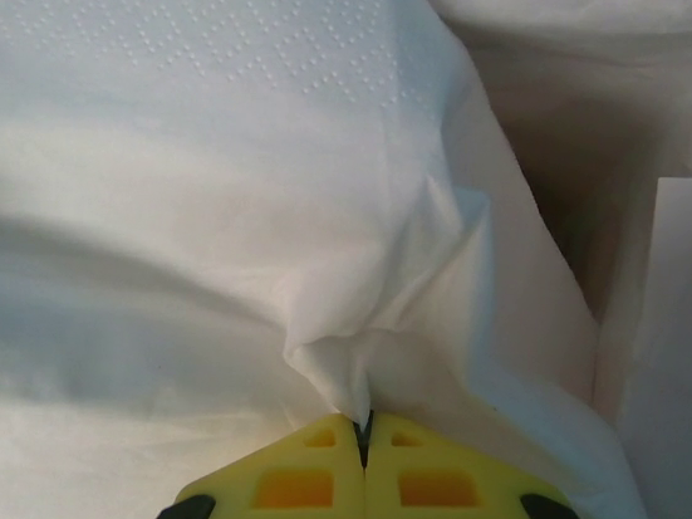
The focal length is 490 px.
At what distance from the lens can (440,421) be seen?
0.098m

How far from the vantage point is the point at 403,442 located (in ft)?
0.260

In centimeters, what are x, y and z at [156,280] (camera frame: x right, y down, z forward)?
(-4.2, 0.5, 11.1)

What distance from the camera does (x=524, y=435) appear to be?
10.0 centimetres

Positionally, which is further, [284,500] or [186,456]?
[186,456]

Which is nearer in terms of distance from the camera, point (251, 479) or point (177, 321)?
point (251, 479)

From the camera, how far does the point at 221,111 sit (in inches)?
4.19

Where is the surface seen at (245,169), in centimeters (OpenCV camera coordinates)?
(-2.1, -1.9, 10.4)

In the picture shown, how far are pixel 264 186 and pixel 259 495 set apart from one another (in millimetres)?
59

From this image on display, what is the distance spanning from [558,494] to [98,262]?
103 mm

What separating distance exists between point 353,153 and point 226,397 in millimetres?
56

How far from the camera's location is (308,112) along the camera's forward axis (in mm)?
102

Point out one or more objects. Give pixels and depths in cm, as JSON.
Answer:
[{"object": "napkin", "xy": [206, 142], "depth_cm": 10.6}]

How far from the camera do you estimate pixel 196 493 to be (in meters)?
0.064

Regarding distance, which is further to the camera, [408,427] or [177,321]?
[177,321]

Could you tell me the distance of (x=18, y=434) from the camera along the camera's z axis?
103 millimetres

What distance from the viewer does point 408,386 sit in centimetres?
9.6

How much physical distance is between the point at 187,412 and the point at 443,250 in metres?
0.063
